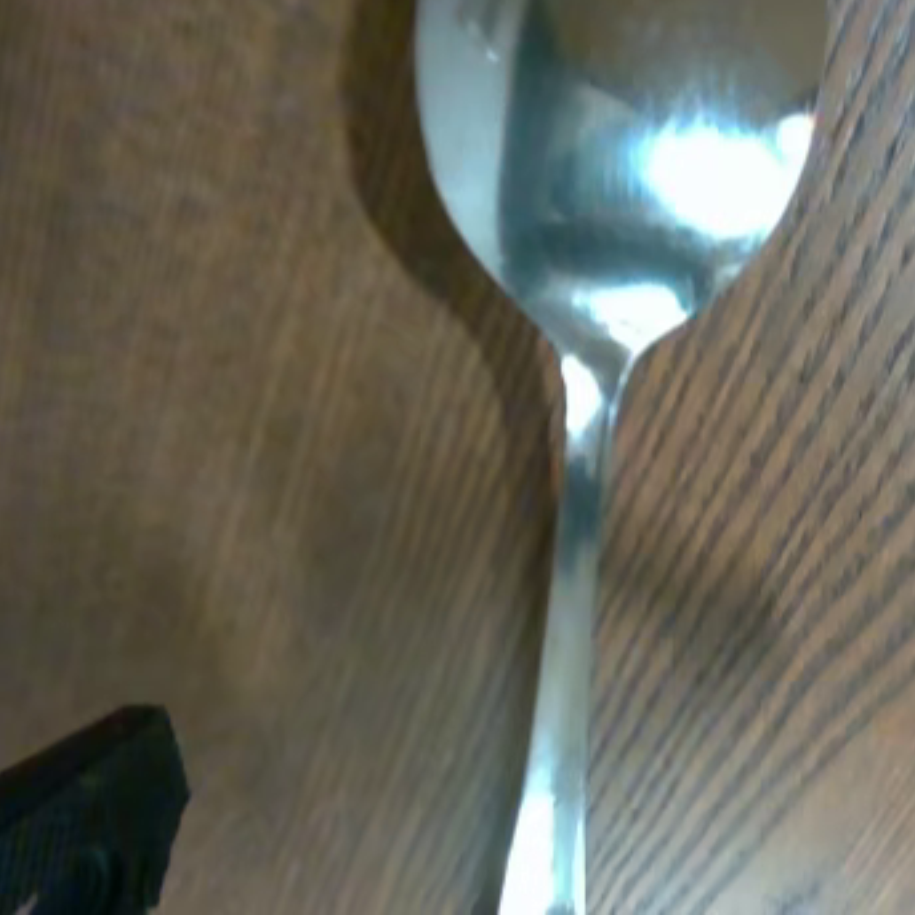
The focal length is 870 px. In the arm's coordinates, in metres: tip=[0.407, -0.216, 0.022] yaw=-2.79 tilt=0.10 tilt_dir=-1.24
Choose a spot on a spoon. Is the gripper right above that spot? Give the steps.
Spoon: pixel (618, 75)
Spot straight below the gripper: (582, 621)
Offset right in the picture ≈ 0.004 m
Offset up in the picture ≈ 0.070 m
Picture right, in the arm's axes = (cos(yaw), sin(yaw)) = (cos(-2.79), sin(-2.79)) = (-0.939, -0.344)
Picture up, in the arm's axes = (-sin(yaw), cos(yaw)) = (0.344, -0.939)
Move = offset right × picture right + offset up × picture up = 0.004 × (-0.939, -0.344) + 0.070 × (0.344, -0.939) = (0.020, -0.067) m
Goal = tip + move = (0.407, -0.216) + (0.020, -0.067) = (0.427, -0.283) m
Length of the move = √(0.020² + (-0.067)²) = 0.070 m
Lined up (within 0.02 m)? 0.070 ≥ 0.02, so no
